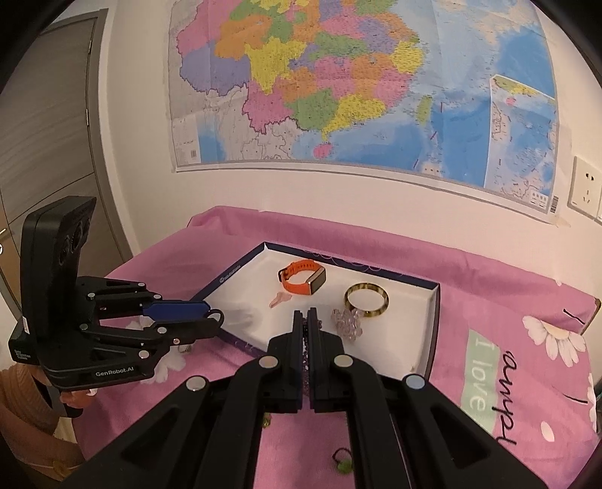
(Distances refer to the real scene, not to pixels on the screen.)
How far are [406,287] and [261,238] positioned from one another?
31.7 cm

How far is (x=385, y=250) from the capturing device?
14.97 inches

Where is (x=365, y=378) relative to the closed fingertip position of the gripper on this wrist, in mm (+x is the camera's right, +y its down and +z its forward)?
(20, 2, -62)

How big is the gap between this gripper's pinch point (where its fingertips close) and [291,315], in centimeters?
17.2

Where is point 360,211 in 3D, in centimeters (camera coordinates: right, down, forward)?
(10.4, -8.8, 39.6)

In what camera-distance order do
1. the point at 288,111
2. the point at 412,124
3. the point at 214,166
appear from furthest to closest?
1. the point at 214,166
2. the point at 288,111
3. the point at 412,124

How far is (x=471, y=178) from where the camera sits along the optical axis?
0.266 meters

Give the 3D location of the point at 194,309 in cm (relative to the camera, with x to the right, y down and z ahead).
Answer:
(-9.4, 4.3, 18.2)

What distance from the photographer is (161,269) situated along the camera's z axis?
0.401 m

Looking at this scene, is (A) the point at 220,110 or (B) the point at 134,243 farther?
(B) the point at 134,243

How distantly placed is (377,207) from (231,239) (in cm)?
31.0

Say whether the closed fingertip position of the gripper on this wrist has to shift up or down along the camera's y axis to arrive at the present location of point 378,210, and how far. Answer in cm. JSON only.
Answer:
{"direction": "up", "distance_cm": 12.4}

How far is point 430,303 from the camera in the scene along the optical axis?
0.287m

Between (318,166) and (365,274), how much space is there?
0.686 feet

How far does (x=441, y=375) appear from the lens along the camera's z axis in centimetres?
19.7

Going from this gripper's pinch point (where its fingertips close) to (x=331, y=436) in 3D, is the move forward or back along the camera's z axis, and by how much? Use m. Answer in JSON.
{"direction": "forward", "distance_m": 0.034}

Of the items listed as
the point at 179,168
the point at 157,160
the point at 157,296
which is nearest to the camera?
the point at 157,296

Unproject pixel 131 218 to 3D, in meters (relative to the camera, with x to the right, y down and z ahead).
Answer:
(-0.991, -0.244, 1.052)

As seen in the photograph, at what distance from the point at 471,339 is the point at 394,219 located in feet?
0.769

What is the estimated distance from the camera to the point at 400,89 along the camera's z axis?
25.0 cm

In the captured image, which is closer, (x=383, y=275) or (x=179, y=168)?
(x=383, y=275)

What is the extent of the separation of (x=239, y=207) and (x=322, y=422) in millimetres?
499

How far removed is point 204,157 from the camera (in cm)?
52.5

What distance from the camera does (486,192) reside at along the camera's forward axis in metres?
0.260

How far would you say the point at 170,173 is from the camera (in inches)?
25.10

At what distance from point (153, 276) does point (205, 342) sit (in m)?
0.220

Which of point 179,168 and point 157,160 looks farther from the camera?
point 157,160
